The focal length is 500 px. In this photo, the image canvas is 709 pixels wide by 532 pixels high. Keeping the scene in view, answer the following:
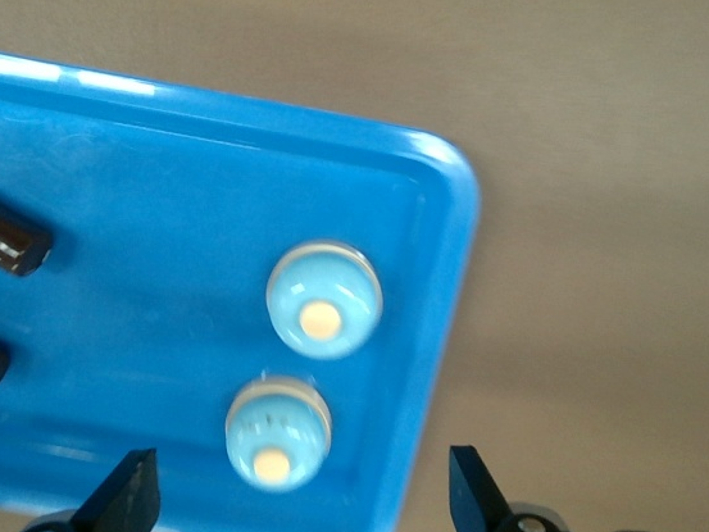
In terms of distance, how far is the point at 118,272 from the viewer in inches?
11.27

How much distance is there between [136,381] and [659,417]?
0.33 m

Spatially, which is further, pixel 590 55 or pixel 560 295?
pixel 560 295

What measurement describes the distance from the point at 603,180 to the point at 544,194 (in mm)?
32

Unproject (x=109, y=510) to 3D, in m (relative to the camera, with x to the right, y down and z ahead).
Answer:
(-0.059, 0.059, 0.114)

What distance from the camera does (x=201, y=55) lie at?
260mm

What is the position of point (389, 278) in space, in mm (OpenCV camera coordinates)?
(20, 8, 288)

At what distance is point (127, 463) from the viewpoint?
0.438 ft

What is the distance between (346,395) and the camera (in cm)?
30.7

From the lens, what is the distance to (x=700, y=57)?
0.26 metres

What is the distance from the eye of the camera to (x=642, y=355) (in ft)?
1.00

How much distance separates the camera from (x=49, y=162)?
10.64 inches

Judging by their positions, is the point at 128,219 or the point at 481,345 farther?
the point at 481,345

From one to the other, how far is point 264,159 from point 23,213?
0.14 meters

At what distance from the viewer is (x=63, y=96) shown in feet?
0.80

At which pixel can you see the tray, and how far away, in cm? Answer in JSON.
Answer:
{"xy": [180, 212], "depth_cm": 27.7}

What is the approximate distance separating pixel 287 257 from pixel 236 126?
0.07 meters

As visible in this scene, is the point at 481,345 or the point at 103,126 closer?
the point at 103,126
